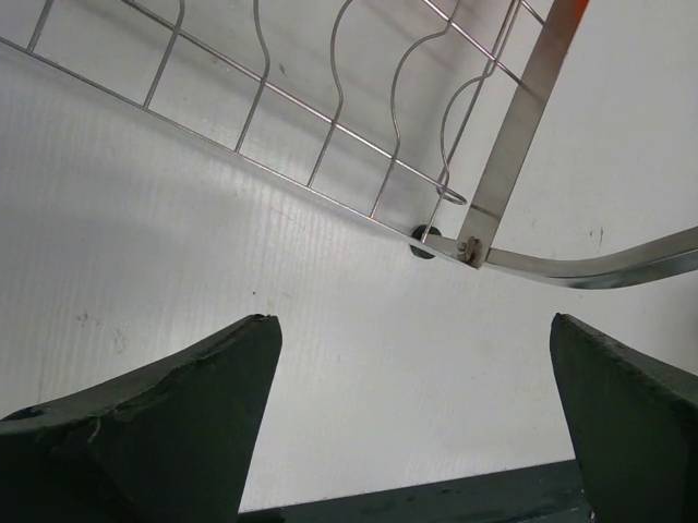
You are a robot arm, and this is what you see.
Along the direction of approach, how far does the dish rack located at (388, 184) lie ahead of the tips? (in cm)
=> ~15.9 centimeters.
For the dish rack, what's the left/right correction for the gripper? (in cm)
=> Left by 1.8 centimeters.
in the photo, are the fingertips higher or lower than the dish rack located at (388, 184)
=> Lower.
